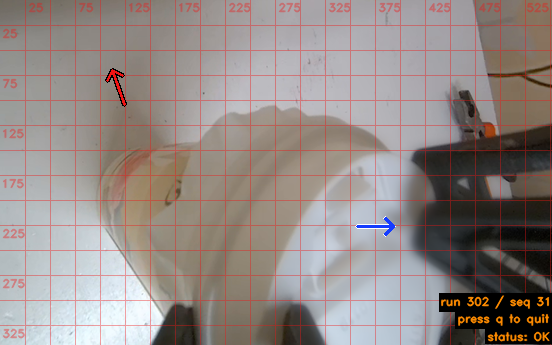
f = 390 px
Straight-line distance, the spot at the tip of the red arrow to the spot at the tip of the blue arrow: 7.5 inches.
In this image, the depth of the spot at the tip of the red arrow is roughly 9.1 inches.
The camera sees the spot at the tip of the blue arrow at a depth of 4.7 inches.
